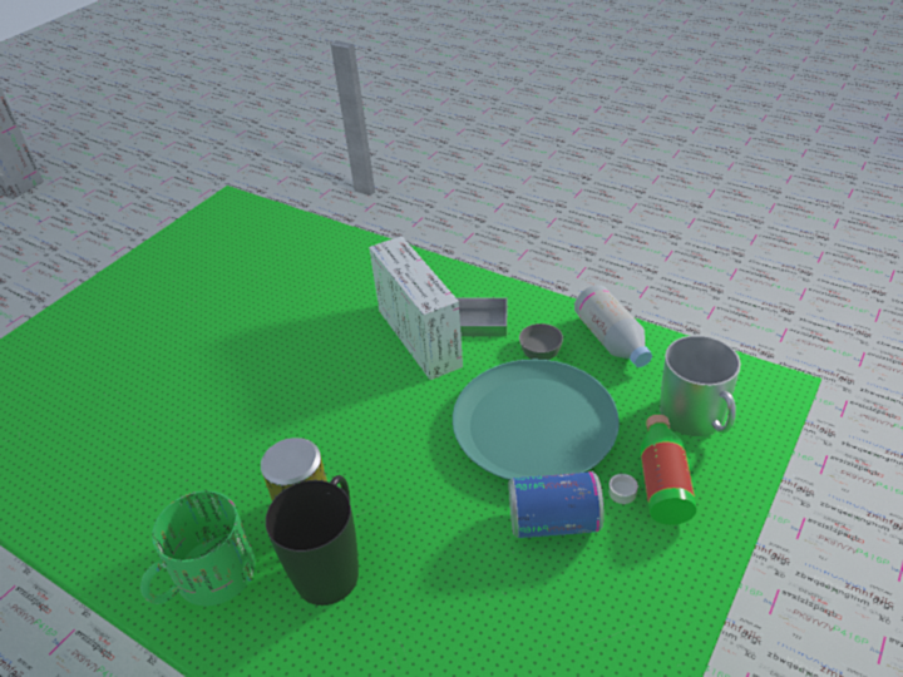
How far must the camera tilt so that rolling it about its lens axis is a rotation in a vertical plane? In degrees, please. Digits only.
42
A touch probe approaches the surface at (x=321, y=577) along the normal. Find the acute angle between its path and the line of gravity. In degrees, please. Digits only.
86
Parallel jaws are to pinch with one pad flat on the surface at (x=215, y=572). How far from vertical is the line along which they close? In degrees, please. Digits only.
90
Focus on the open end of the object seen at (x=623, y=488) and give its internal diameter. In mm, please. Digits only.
32
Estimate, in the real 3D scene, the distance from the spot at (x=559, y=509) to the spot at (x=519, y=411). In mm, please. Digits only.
226
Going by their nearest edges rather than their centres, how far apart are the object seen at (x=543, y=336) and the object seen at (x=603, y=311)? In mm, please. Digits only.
45
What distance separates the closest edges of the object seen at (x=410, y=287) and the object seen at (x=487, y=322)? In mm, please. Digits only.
11
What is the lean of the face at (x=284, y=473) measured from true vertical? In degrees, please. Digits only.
89
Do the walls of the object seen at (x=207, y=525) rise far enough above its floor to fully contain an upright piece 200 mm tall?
No
